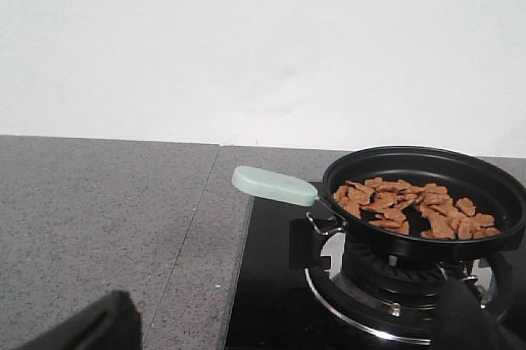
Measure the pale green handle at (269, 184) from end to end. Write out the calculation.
True span ≈ 6.3 cm
Opposite edges: (233, 176), (317, 196)
Span in the image = √((317 - 233)² + (196 - 176)²) = 86 px
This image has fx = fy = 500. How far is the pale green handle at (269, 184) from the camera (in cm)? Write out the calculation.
Distance from the camera = focal length × true span / span in the image = 500 × 6.3 / 86 = 36.6 cm
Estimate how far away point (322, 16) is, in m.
0.59
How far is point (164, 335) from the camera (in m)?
0.39
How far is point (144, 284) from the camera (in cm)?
43.5
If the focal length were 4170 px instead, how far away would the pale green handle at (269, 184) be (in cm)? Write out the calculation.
Distance from the camera = focal length × true span / span in the image = 4170 × 6.3 / 86 = 305.5 cm
